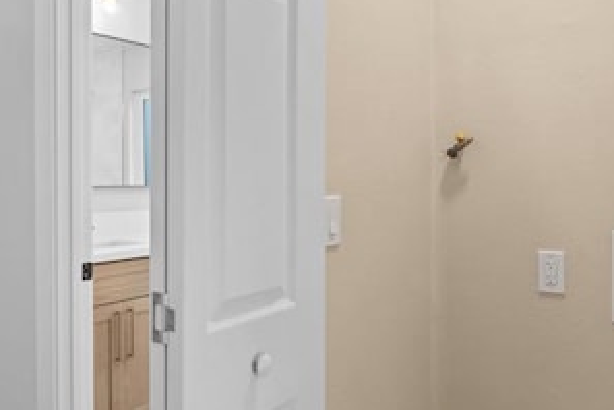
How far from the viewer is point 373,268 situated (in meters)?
1.70

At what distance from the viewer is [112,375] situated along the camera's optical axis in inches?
108

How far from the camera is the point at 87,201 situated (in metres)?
2.07

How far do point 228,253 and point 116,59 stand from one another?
107 inches

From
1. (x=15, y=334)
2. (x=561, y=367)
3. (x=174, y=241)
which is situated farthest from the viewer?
(x=15, y=334)

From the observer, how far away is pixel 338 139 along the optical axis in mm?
1538

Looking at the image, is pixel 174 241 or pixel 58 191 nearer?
pixel 174 241

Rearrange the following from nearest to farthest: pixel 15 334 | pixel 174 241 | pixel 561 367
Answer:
pixel 174 241 → pixel 561 367 → pixel 15 334

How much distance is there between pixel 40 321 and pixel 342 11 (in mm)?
1391

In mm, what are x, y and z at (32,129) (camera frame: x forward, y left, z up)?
(2055, 905, 253)

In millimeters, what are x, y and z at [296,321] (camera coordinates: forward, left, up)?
(1248, 19, -233)

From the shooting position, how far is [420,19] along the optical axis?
6.23ft

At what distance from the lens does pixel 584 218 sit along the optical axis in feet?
5.72

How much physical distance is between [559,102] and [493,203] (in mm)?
363

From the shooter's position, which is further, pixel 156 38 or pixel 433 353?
pixel 433 353

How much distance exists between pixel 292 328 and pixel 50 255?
1.11 meters

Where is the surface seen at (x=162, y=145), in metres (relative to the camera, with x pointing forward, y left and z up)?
(0.99, 0.23, 0.10)

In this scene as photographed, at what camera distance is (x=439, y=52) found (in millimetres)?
1965

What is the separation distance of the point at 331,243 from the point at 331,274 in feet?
0.26

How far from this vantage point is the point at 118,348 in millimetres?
2776

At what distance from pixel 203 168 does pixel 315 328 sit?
0.48 metres

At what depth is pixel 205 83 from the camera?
999mm

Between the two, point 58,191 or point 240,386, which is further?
point 58,191
